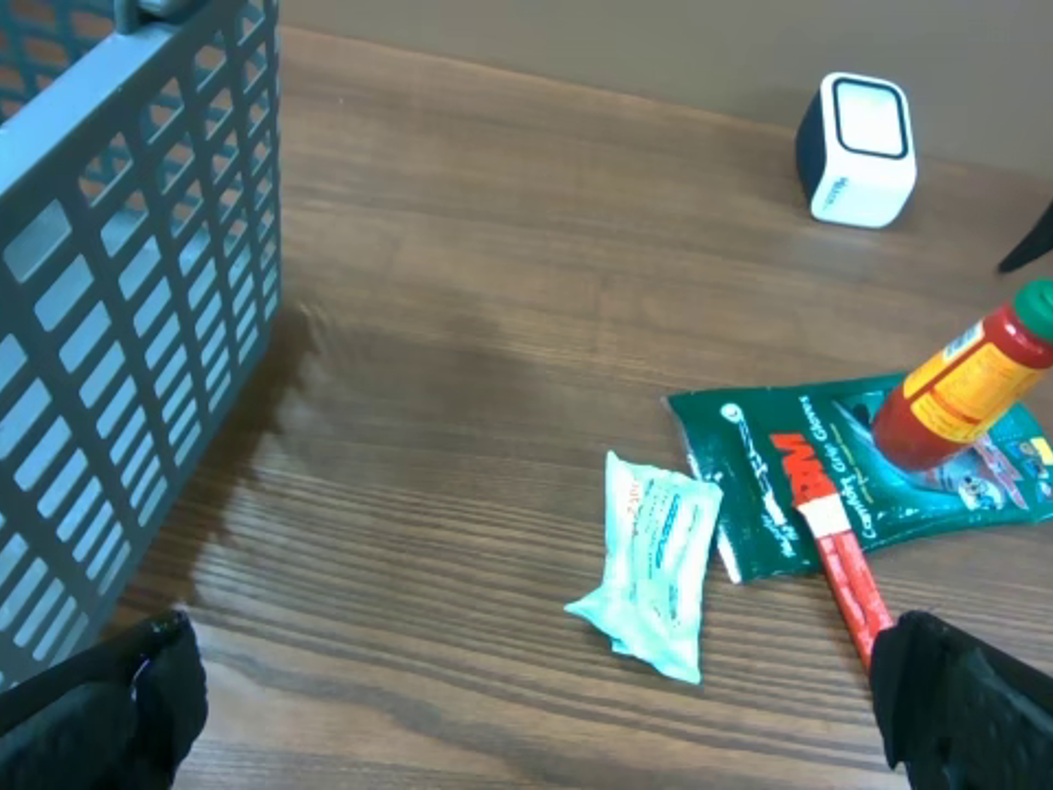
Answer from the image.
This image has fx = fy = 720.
<question>To get the basket at column 60, row 123 over to the green pouch, would it have to go right or left in the image?</question>
<answer>Right</answer>
<question>To place the basket at column 60, row 123 at the yellow label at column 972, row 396, which direction across the image would it travel, left or right?</question>
<answer>Right</answer>
<question>is the yellow label too wide for a gripper opening of 3 cm? True or false?</question>
<answer>True</answer>
<question>To drag the basket at column 60, row 123 across to the green pouch, does it go up or down in the image?</question>
<answer>Down</answer>
